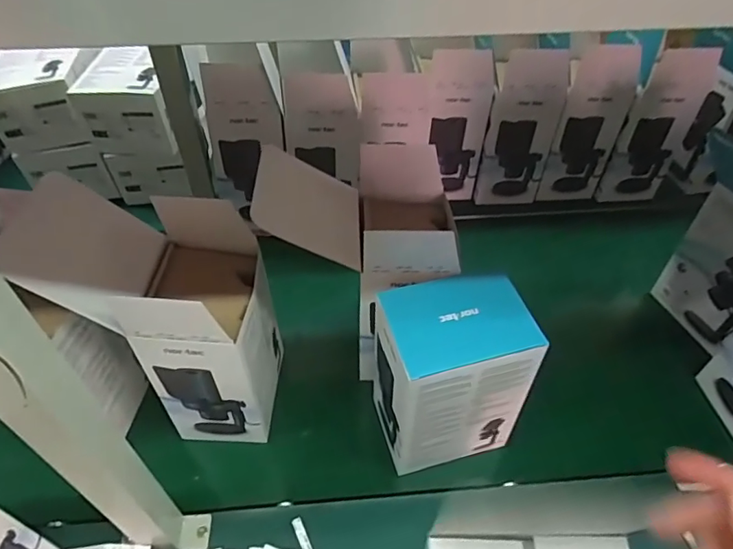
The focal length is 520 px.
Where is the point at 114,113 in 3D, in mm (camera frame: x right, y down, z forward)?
(-414, -264, 847)

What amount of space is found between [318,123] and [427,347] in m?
0.432

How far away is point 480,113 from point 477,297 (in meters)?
0.442

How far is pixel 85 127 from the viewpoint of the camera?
0.875 metres

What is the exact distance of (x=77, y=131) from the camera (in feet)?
2.902

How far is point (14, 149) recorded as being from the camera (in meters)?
0.899

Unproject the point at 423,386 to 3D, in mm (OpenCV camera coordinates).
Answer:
(54, 108, 495)

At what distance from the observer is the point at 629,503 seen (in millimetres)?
506

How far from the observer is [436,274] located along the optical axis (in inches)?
22.98

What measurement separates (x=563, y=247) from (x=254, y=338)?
2.861 ft

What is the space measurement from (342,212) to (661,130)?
618 millimetres

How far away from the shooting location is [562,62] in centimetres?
80.4

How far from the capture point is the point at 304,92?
0.758 m

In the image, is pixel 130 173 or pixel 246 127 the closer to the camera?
pixel 246 127

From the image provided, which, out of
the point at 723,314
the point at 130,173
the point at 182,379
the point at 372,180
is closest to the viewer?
the point at 182,379

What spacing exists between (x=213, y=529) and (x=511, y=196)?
2.444 ft

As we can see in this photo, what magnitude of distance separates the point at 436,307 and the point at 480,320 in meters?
0.047

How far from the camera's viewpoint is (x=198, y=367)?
1.812 feet

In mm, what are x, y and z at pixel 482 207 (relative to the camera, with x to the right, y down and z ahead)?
(227, -131, 1013)

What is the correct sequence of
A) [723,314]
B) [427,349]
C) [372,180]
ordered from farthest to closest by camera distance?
[723,314] → [372,180] → [427,349]

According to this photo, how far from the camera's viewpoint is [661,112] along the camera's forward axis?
860mm

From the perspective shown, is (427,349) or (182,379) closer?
(427,349)

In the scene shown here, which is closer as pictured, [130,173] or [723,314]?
[723,314]
